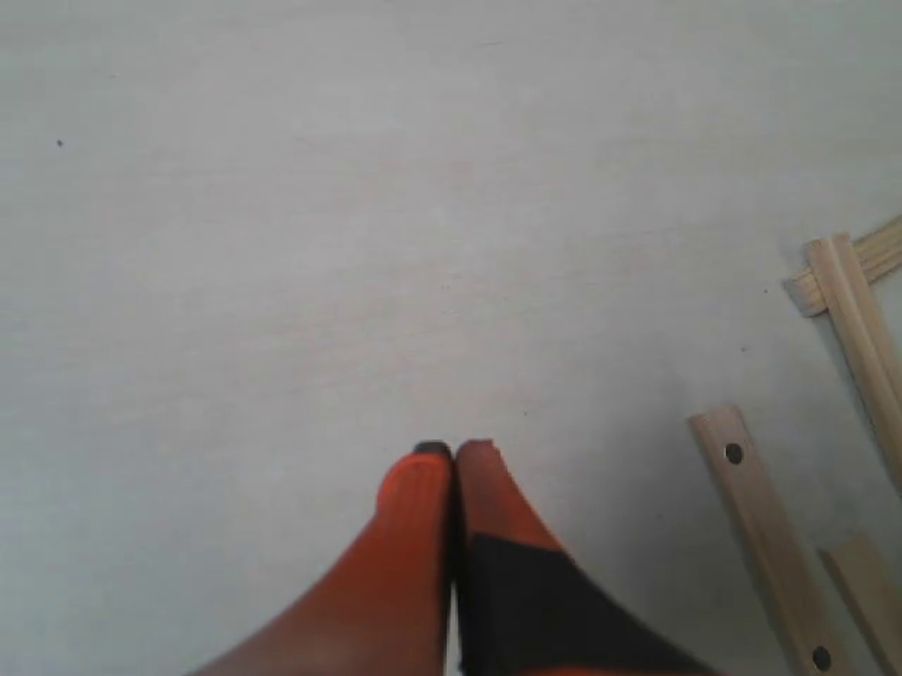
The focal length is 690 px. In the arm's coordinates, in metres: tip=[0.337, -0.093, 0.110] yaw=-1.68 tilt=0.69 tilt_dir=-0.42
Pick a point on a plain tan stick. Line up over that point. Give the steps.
Plain tan stick: pixel (812, 647)
Where the gripper would land: (362, 504)
Offset right in the picture: about 0.162 m
Offset up in the picture: about -0.048 m
Picture right, in the arm's axes = (cos(yaw), sin(yaw)) = (cos(-1.68), sin(-1.68)) = (-0.109, -0.994)
Picture up, in the arm's axes = (-sin(yaw), cos(yaw)) = (0.994, -0.109)
Move = offset right * picture right + offset up * picture up = 0.162 * (-0.109, -0.994) + (-0.048) * (0.994, -0.109) = (-0.065, -0.156) m
Goal = tip + move = (0.337, -0.093) + (-0.065, -0.156) = (0.272, -0.249) m
Distance to move = sqrt((-0.065)^2 + (-0.156)^2) = 0.169 m
Lined up already (within 0.02 m)? 0.169 >= 0.02, so no
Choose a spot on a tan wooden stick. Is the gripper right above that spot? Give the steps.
Tan wooden stick: pixel (878, 249)
Where the gripper would land: (362, 504)
Offset right in the picture: about 0.227 m
Offset up in the picture: about 0.112 m
Picture right, in the arm's axes = (cos(yaw), sin(yaw)) = (cos(-1.68), sin(-1.68)) = (-0.109, -0.994)
Picture up, in the arm's axes = (-sin(yaw), cos(yaw)) = (0.994, -0.109)
Move = offset right * picture right + offset up * picture up = 0.227 * (-0.109, -0.994) + 0.112 * (0.994, -0.109) = (0.087, -0.238) m
Goal = tip + move = (0.337, -0.093) + (0.087, -0.238) = (0.424, -0.331) m
Distance to move = sqrt(0.087^2 + (-0.238)^2) = 0.253 m
Lined up (within 0.02 m)? 0.253 >= 0.02, so no
